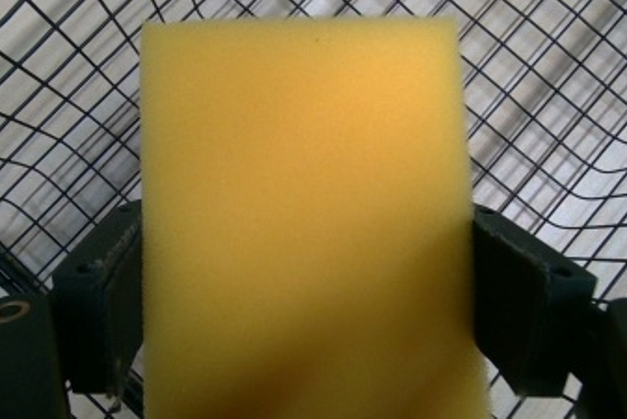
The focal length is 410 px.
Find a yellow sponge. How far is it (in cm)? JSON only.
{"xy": [309, 209], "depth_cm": 8.0}
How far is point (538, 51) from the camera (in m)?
0.147
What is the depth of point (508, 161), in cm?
14.3
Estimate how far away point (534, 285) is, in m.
0.067
